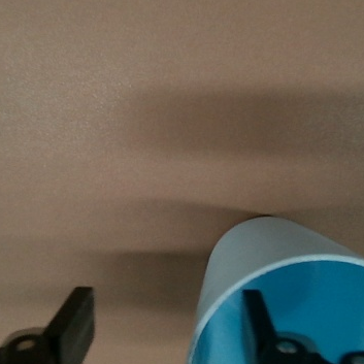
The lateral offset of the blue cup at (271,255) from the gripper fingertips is 0.035 m right.
